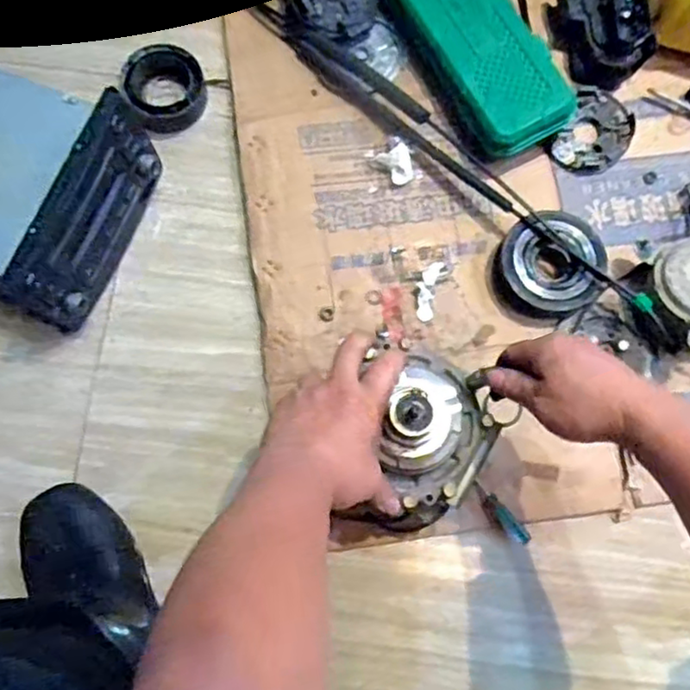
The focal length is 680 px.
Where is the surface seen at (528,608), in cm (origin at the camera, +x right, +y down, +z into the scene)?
(17.3, 24.9, 63.7)

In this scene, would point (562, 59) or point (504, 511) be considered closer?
point (504, 511)

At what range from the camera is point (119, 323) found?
700mm

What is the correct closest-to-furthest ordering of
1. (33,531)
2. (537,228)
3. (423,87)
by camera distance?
1. (33,531)
2. (537,228)
3. (423,87)

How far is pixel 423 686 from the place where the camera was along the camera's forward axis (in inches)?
24.41

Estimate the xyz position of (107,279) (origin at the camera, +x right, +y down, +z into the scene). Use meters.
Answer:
(-0.242, -0.066, 0.688)

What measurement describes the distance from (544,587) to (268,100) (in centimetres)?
57.8

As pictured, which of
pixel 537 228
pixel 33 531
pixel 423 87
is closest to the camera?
pixel 33 531

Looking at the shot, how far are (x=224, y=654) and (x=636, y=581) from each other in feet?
1.736

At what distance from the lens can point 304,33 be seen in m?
0.731

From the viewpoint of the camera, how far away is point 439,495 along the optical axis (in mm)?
536

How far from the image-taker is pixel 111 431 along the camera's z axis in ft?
2.218

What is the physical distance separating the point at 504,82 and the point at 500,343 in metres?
0.263

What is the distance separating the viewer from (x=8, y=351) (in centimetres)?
69.0

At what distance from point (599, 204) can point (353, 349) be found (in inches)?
14.21

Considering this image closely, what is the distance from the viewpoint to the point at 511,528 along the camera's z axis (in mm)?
642

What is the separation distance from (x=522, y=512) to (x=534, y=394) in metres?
0.224

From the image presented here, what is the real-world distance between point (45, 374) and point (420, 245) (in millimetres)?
407

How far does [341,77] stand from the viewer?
737 millimetres

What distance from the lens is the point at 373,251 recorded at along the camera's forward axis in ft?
2.319

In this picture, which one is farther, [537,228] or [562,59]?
[562,59]

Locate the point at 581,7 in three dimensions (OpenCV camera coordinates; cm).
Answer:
(24.9, -35.5, 71.1)

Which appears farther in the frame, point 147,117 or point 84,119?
point 147,117
